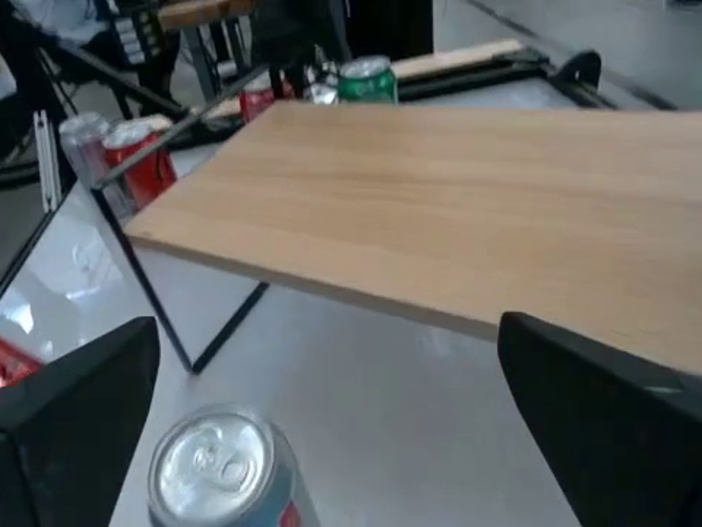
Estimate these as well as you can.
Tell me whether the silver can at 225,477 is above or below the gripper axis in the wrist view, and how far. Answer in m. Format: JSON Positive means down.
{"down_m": 0.088}

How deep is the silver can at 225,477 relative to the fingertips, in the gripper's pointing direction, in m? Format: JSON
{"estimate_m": 0.049}

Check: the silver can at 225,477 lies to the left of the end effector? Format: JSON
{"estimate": true}

